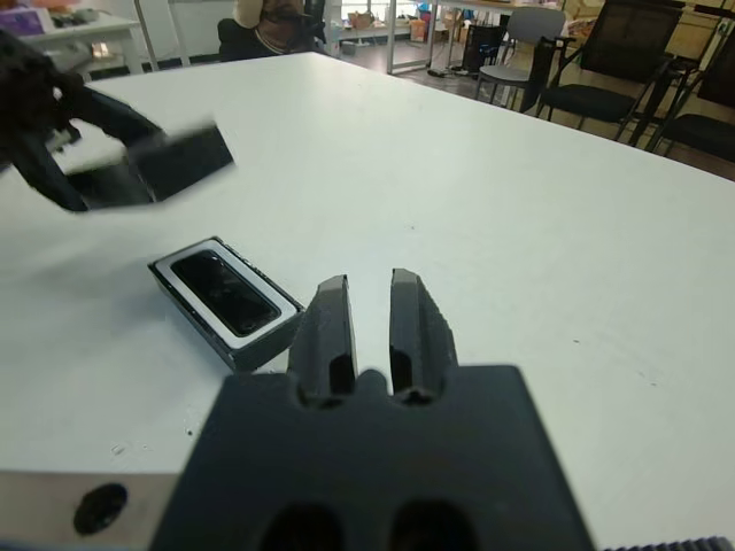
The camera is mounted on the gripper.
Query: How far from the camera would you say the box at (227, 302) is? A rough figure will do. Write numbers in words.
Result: twenty centimetres
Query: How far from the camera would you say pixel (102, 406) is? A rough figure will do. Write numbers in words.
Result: eighteen centimetres
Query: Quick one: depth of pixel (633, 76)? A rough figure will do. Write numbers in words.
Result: one hundred sixty-four centimetres
